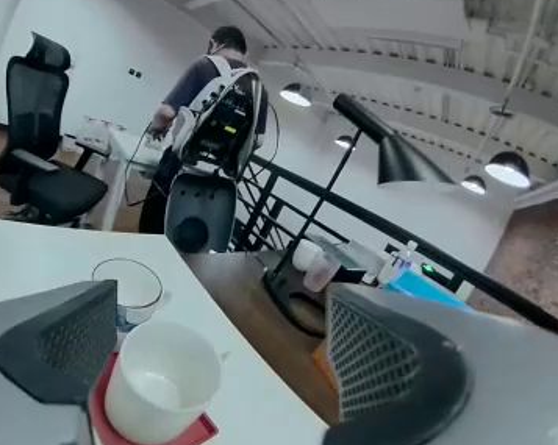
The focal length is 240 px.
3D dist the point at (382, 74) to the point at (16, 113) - 3979mm
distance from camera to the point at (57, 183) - 845mm
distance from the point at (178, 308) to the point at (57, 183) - 1103mm
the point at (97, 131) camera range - 2534mm
